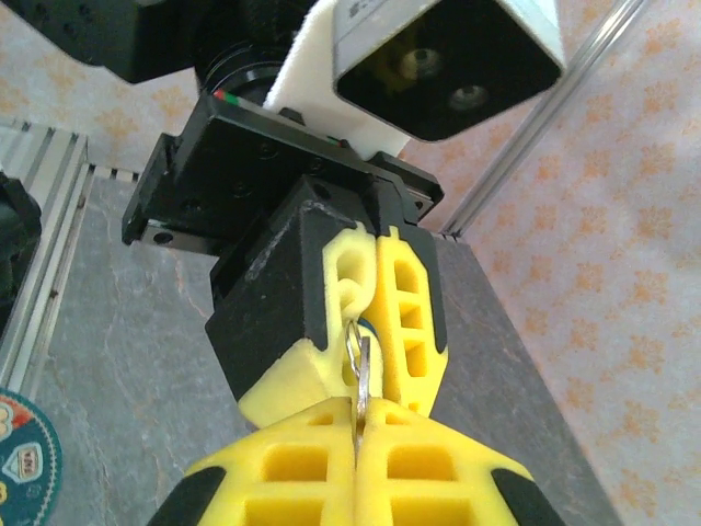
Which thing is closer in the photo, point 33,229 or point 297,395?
point 297,395

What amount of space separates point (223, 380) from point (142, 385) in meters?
0.083

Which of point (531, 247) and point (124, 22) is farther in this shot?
point (531, 247)

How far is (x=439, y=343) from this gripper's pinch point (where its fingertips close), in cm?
4.4

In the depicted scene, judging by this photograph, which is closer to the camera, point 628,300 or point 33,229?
point 33,229

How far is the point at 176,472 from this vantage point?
0.398 m

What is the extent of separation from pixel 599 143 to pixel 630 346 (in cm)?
33.3

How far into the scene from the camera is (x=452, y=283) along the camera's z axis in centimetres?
80.2

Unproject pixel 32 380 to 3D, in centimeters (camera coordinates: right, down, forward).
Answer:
(-30.4, 11.4, 39.9)

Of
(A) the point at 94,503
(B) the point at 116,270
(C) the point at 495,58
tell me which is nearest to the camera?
(C) the point at 495,58

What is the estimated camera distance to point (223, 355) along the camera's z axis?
0.124 metres

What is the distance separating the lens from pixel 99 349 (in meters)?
0.445

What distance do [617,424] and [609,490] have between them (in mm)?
93

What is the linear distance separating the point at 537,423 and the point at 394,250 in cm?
63.2

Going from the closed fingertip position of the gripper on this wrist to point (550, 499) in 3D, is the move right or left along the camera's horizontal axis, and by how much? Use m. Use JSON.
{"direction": "right", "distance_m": 0.257}

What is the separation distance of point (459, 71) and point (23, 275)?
530mm

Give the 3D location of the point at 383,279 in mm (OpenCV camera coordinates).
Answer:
(8, 6, 120)

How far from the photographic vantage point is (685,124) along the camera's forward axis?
0.599 meters

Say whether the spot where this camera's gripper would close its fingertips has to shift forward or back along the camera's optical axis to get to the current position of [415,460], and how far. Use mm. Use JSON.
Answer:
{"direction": "back", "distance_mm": 20}

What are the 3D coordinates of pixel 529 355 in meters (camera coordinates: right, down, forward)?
(0.308, 0.169, 0.751)

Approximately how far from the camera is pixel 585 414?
2.172 ft

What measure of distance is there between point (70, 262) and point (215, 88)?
1.439 ft

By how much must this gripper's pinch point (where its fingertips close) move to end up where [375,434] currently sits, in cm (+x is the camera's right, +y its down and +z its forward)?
(0.3, -0.5, -1.9)

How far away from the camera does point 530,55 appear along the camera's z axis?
0.094m

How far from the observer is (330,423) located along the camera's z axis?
82 mm

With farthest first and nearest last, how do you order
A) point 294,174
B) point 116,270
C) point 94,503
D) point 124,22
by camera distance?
1. point 116,270
2. point 94,503
3. point 124,22
4. point 294,174

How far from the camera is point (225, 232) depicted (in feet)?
0.453
